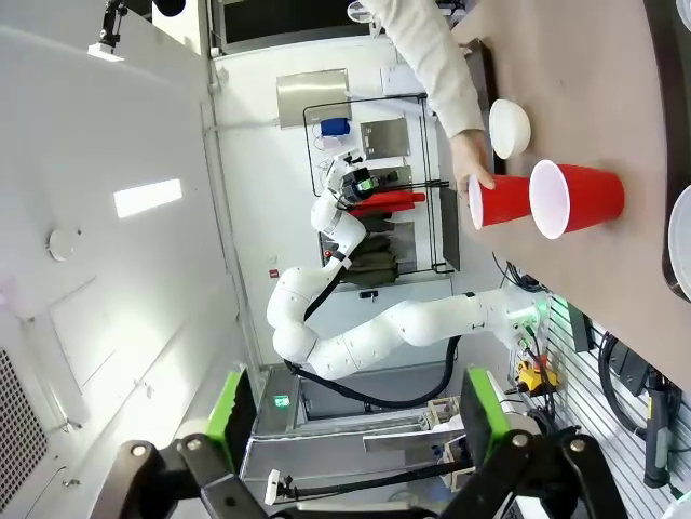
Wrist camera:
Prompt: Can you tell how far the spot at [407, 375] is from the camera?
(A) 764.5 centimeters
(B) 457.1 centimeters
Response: B

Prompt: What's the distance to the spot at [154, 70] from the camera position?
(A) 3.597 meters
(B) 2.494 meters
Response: B

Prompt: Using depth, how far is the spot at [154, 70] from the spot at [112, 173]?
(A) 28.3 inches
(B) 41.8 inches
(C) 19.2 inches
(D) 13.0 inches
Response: B

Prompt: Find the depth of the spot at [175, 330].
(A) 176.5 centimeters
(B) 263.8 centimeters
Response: B

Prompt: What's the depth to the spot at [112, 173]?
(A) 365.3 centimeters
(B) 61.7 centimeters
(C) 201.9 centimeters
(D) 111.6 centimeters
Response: C

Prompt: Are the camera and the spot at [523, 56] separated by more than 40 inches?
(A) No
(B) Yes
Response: A

